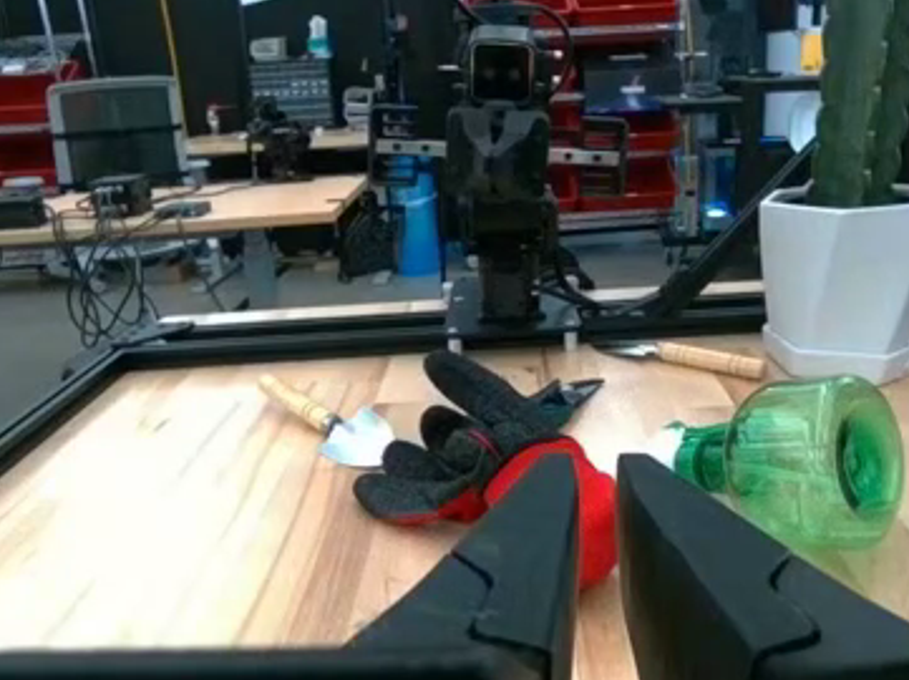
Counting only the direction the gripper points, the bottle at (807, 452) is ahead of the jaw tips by 0.260 m.
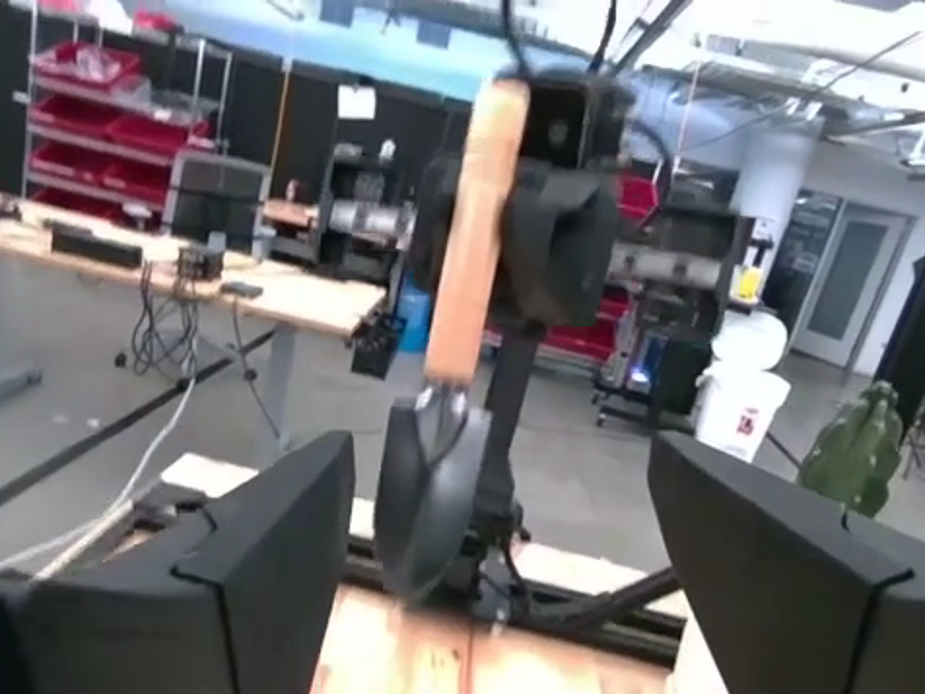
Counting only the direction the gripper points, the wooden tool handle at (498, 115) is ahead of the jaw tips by 0.111 m.
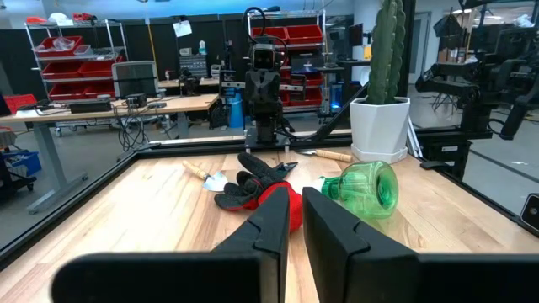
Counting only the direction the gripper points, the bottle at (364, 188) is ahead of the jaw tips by 0.261 m.
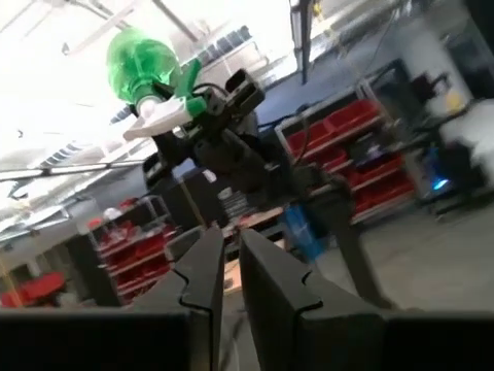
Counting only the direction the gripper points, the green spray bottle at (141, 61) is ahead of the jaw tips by 0.288 m.
